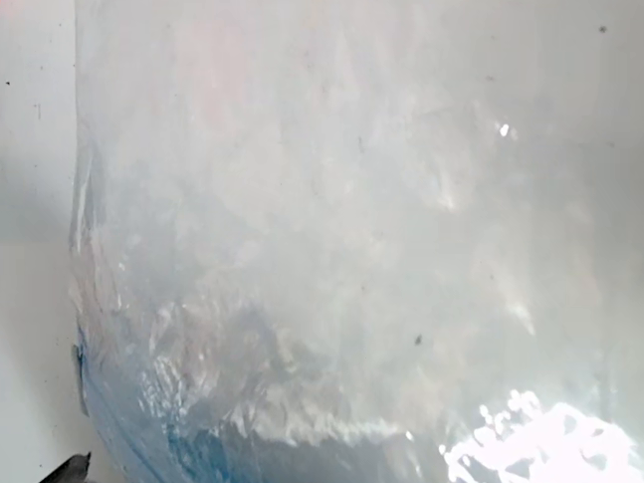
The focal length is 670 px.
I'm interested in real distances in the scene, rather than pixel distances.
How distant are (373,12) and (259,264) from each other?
0.086 meters

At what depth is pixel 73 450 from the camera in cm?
39.9

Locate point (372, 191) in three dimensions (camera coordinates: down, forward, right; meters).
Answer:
(-0.012, 0.166, 0.014)

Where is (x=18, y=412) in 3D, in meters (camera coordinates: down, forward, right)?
(0.098, 0.495, -0.190)

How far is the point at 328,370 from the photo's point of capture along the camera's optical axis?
191 millimetres

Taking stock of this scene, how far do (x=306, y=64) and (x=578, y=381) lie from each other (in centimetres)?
10.7

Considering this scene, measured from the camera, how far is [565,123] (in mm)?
118

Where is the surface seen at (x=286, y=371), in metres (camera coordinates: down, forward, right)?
(0.034, 0.208, -0.008)

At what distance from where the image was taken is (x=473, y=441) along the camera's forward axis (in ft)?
0.489

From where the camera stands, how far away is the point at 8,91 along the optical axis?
1.568 feet

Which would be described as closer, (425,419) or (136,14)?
(425,419)

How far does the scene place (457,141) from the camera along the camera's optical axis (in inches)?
5.57

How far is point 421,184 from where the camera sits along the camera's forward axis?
5.98 inches

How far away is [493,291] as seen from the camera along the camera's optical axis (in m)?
0.139

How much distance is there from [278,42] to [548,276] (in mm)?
108

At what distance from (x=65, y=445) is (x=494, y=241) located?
0.338 m

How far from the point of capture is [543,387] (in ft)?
0.431

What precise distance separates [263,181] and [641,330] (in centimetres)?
12.5
